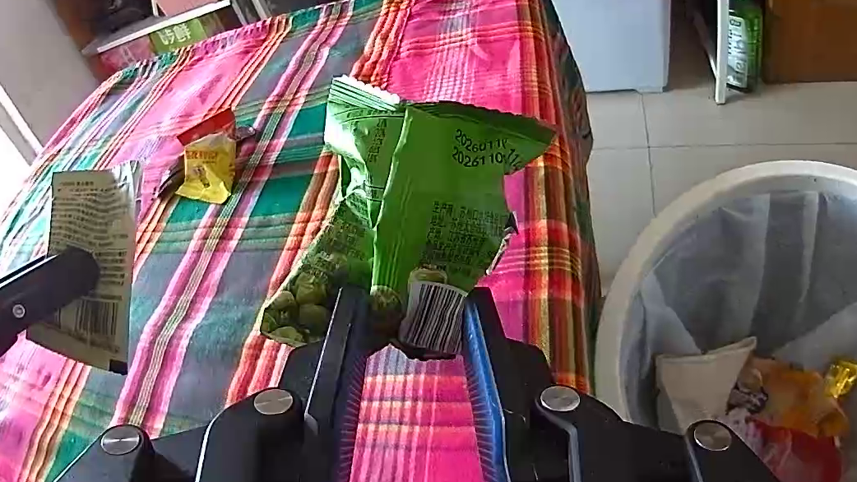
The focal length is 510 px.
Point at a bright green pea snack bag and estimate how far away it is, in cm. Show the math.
Location: (419, 221)
Endpoints: (373, 330), (444, 102)
Apparent span = sqrt((444 - 373)**2 + (330 - 102)**2) = 239 px
True span ~ 5.8 cm
Distance = focal length * true span / apparent span = 510 * 5.8 / 239 = 12.4 cm
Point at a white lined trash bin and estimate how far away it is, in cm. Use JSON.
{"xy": [812, 258], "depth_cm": 25.4}
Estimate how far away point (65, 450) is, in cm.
20.0
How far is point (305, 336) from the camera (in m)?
0.123
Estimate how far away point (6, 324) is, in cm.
13.0
